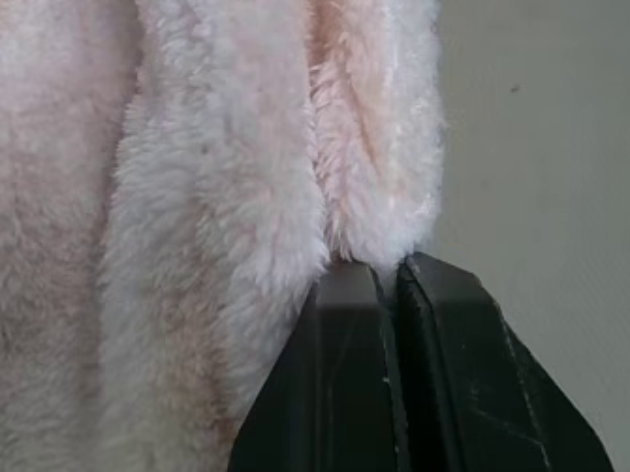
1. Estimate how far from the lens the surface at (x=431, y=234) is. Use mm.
Approximately 99 mm.
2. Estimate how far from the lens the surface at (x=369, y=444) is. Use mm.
Approximately 64 mm.
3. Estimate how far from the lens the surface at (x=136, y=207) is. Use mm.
Approximately 89 mm.
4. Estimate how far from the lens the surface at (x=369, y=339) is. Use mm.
Approximately 73 mm.
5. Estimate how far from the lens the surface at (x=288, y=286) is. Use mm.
Approximately 83 mm.
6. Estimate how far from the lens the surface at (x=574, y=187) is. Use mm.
Approximately 108 mm.
